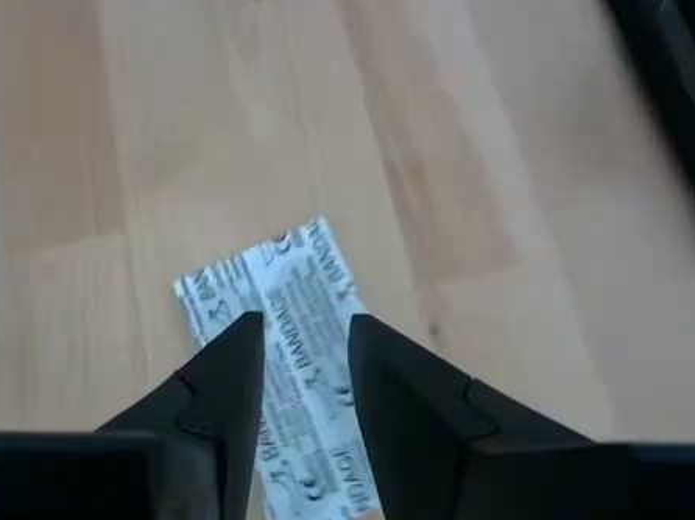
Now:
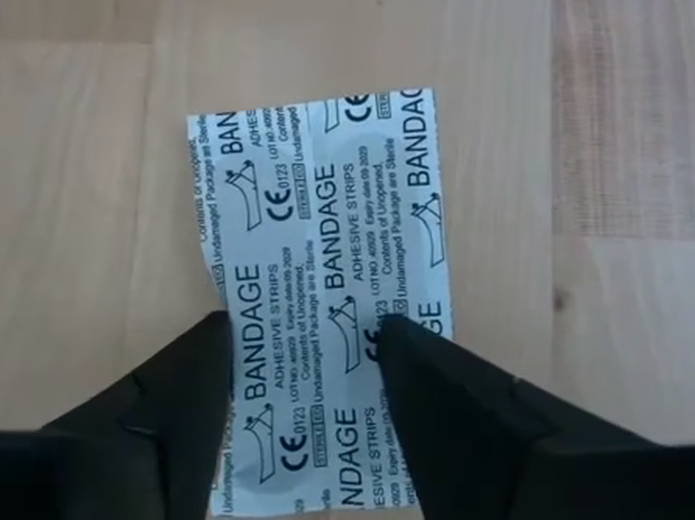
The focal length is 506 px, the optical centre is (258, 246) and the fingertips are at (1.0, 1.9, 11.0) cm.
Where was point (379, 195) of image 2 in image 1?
[314, 295]
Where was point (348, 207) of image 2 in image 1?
[297, 310]
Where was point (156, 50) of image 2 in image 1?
[129, 236]
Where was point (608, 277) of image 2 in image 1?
[458, 306]
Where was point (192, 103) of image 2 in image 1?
[164, 269]
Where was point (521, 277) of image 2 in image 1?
[405, 322]
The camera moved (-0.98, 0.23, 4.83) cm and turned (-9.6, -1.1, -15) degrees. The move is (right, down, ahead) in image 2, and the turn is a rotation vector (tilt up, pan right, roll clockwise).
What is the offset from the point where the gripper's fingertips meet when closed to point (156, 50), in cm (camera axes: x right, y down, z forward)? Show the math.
Match in image 1: (129, 236)
Lens distortion: small
Without the rotation = (129, 236) rotated by (9.6, 1.1, 15) degrees = (155, 119)
Disparity in y = 119 - 50 = 69 px
Pixels from centre = 119 - 246 = -127 px
Depth = (focal length * move down - pixels from centre * move ahead) / disparity = (506 * 0.23 - (-127) * 4.83) / 69 = (116.38 - (-613.41)) / 69 = 729.79 / 69 = 10.6 cm
Right of the camera = (x - centre x) * depth / focal length = (156 - 258) * 10.6 / 506 = -2.1 cm
Down from the camera = (y - centre y) * depth / focal length = (50 - 246) * 10.6 / 506 = -4.1 cm
Offset = (right, down, depth) - fingertips = (-2.1, -4.1, 10.6) - (1.0, 1.9, 11.0) = (-3.1, -6.0, -0.4) cm
Between the fingers? no
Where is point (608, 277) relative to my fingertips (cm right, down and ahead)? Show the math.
Match in image 1: (458, 306)
Lens distortion: small
Without the rotation = (458, 306) rotated by (9.6, 1.1, 15) degrees = (455, 273)
Disparity in x = 455 - 608 = -153 px
Pixels from centre = 455 - 258 = 197 px
Depth = (focal length * move right - pixels from centre * move ahead) / disparity = (506 * (-0.98) - 197 * 4.83) / (-153) = (-495.88 - 951.51) / (-153) = -1447.39 / (-153) = 9.5 cm
Right of the camera = (x - centre x) * depth / focal length = (608 - 258) * 9.5 / 506 = 6.6 cm
Down from the camera = (y - centre y) * depth / focal length = (277 - 246) * 9.5 / 506 = 0.6 cm
Offset = (right, down, depth) - fingertips = (6.6, 0.6, 9.5) - (1.0, 1.9, 11.0) = (5.6, -1.3, -1.5) cm
Between the fingers? no
